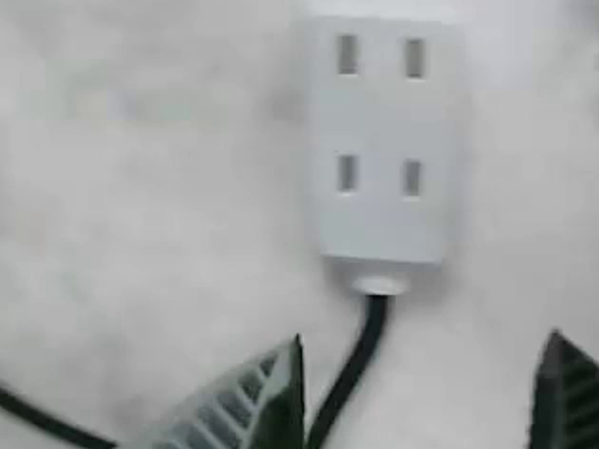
Let me know the depth of the empty white outlet socket at pixel 379,145. (Unit: cm) Round it. Just the number.
Answer: 16
How far into the scene is pixel 139,343, counting from the camera, in cm? Round it. Just the number.
Answer: 18
How far away does pixel 272,86 sit from the point where this was shot, in cm? Round it. Just the number.
Answer: 16
If I'm looking through this camera, how far away is pixel 149,356, in cm? Round it. Just the number.
Answer: 18
What's the z-distance of pixel 92,335 from the camera, in cm? Round it. Just the number.
Answer: 18
What is the Euclidean distance between the empty white outlet socket at pixel 379,145 and pixel 149,356, in cm? Round it. Just the number.
Answer: 7
